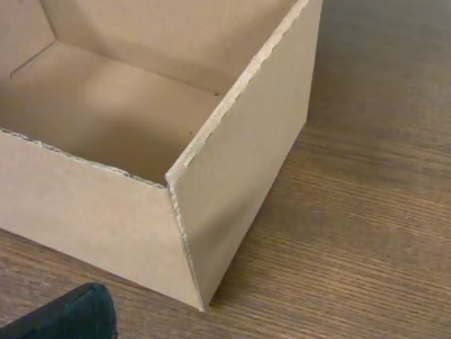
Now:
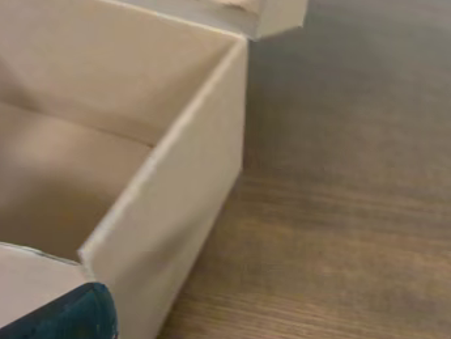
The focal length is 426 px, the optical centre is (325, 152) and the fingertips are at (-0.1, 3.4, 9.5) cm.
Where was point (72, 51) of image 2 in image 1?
out of view
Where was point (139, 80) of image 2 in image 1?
[209, 24]
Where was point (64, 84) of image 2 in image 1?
[136, 29]
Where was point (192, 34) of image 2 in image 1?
out of view
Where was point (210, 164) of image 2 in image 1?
[283, 105]
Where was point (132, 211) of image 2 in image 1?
[213, 141]
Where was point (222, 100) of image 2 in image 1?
[297, 41]
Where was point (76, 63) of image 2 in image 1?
[149, 6]
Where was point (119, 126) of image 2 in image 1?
[187, 73]
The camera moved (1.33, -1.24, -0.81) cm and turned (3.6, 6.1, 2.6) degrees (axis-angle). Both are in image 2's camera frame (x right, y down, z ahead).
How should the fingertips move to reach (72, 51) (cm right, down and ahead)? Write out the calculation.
Same point in image 1: out of view, so can't triangulate
Depth by eye ~ 23.9 cm
Right of the camera ~ -14.4 cm
Down from the camera ~ -5.7 cm
From the fingertips = (right, down, depth) - fingertips = (-14.4, -5.7, 23.9) - (-0.1, 3.4, 9.5) = (-14.3, -9.1, 14.4) cm
Between the fingers? no
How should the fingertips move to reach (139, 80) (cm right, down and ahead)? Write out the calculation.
Same point in image 1: (209, 24)
Lens distortion: small
With the camera's turn undone = (209, 24) rotated by (-3.6, -6.1, -2.6) degrees = (156, 55)
Parallax in y = 55 - 80 = -25 px
Pixels from centre = 55 - 152 = -97 px
Depth = (focal length * move down - pixels from centre * move ahead) / parallax = (426 * (-1.24) - (-97) * (-0.81)) / (-25) = (-528.24 - 78.57) / (-25) = -606.81 / (-25) = 24.3 cm
Right of the camera = (x - centre x) * depth / focal length = (139 - 325) * 24.3 / 426 = -10.6 cm
Down from the camera = (y - centre y) * depth / focal length = (80 - 152) * 24.3 / 426 = -4.1 cm
From the fingertips = (right, down, depth) - fingertips = (-10.6, -4.1, 24.3) - (-0.1, 3.4, 9.5) = (-10.5, -7.5, 14.8) cm
Between the fingers? no
